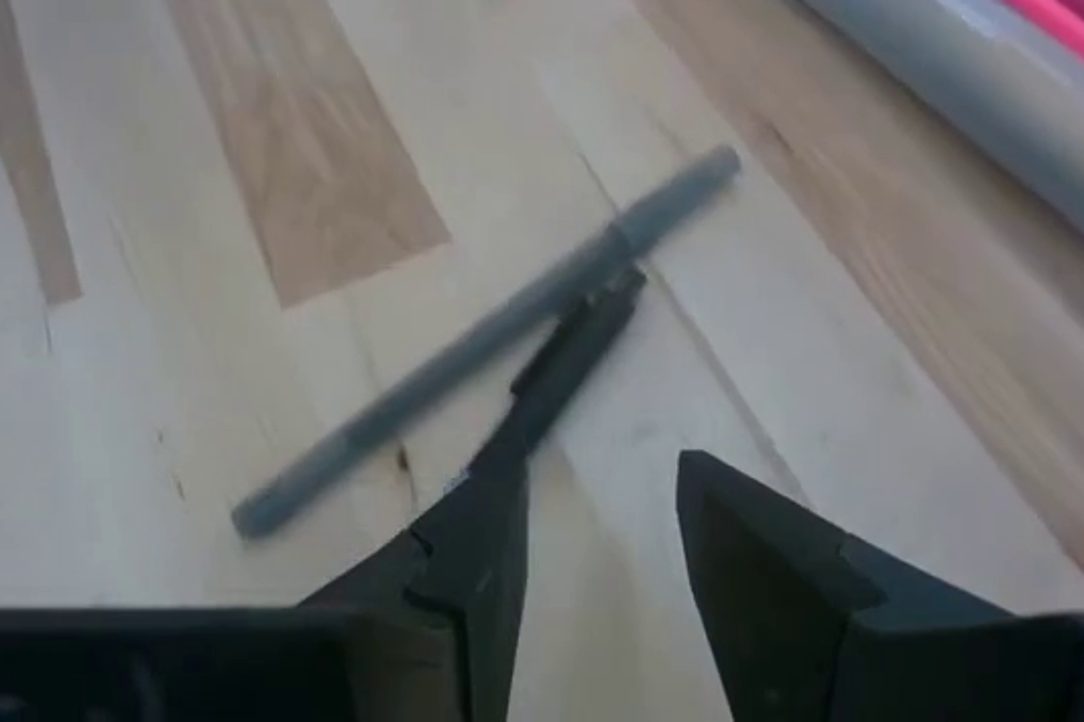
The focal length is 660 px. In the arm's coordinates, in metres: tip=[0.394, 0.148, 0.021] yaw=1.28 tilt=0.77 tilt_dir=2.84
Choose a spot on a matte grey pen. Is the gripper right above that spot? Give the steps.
Matte grey pen: at (480, 340)
Where the gripper would land: (589, 515)
Offset right in the picture ≈ -0.024 m
Offset up in the picture ≈ 0.040 m
Picture right, in the arm's axes = (cos(yaw), sin(yaw)) = (cos(1.28), sin(1.28)) = (0.287, 0.958)
Picture up, in the arm's axes = (-sin(yaw), cos(yaw)) = (-0.958, 0.287)
Move = offset right · picture right + offset up · picture up = -0.024 · (0.287, 0.958) + 0.040 · (-0.958, 0.287) = (-0.045, -0.012) m
Target = tip + move = (0.394, 0.148) + (-0.045, -0.012) = (0.349, 0.136) m
Length of the move = √((-0.045)² + (-0.012)²) = 0.047 m
Lined up (within 0.02 m)? 0.047 ≥ 0.02, so no
